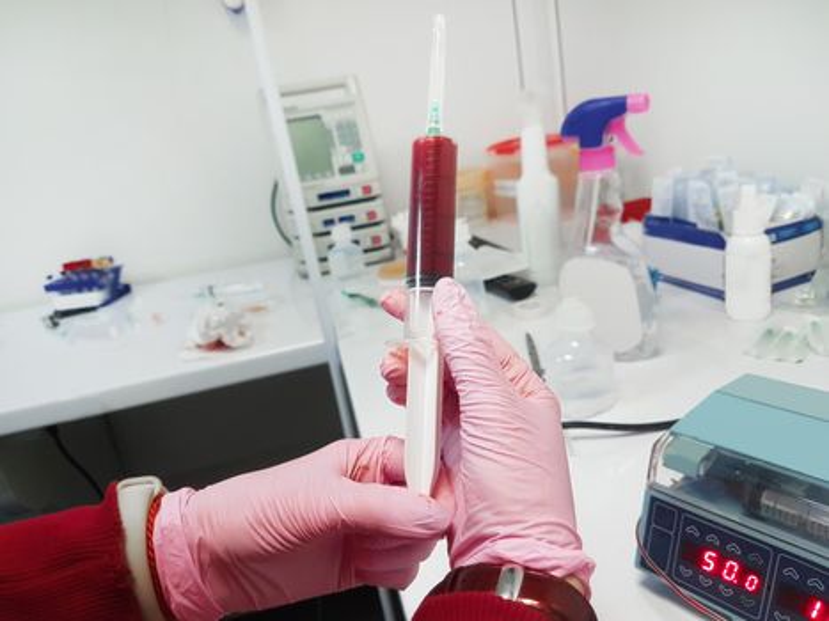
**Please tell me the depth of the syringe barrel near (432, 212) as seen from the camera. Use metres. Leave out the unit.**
0.406

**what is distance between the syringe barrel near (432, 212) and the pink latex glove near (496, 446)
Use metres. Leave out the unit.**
0.121

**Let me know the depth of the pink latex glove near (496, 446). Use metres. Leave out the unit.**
0.380

